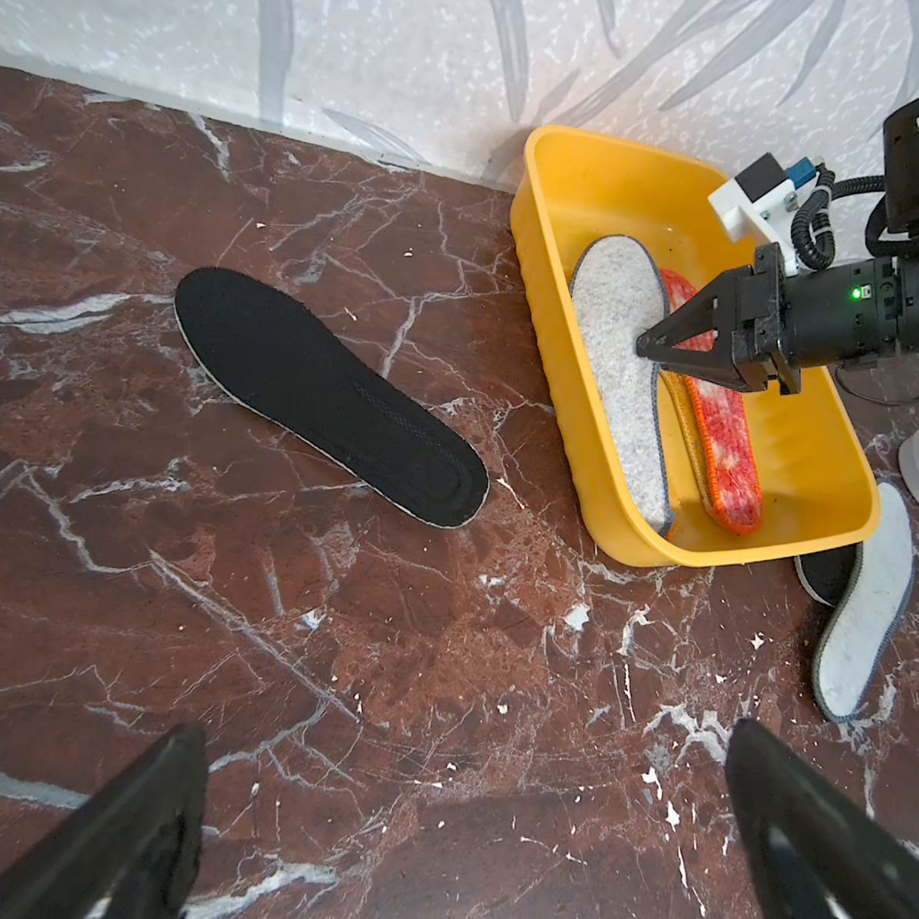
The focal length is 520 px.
### What's the approach distance from the fingertips to the black insole located at (266, 349)? [centimeters] Reply in plain English.
Still 26.6 centimeters.

### Camera view: the black insole located at (266, 349) left or right of the gripper? Reply in plain English.
Left, I think.

